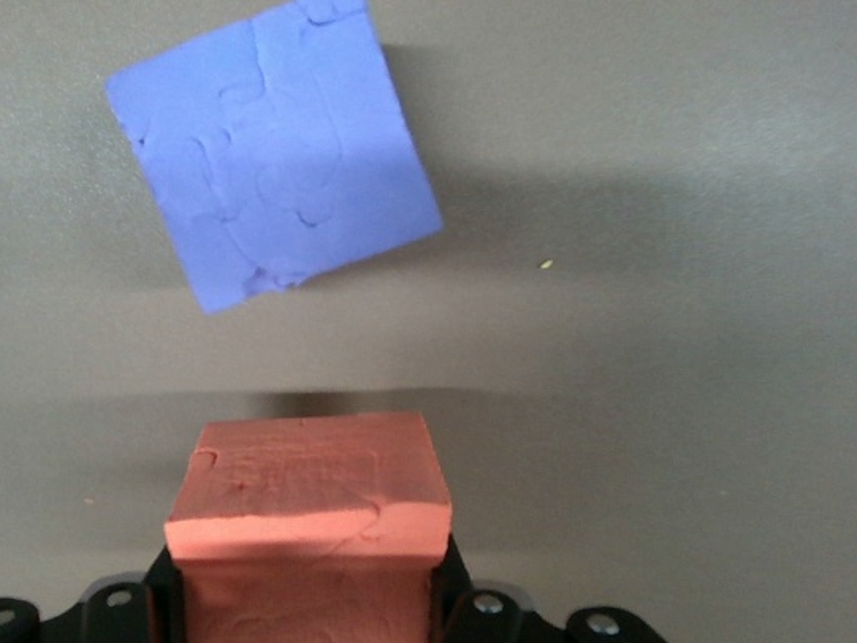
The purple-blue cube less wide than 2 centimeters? No
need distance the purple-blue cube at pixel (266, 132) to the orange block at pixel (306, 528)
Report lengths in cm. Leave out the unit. 8.8
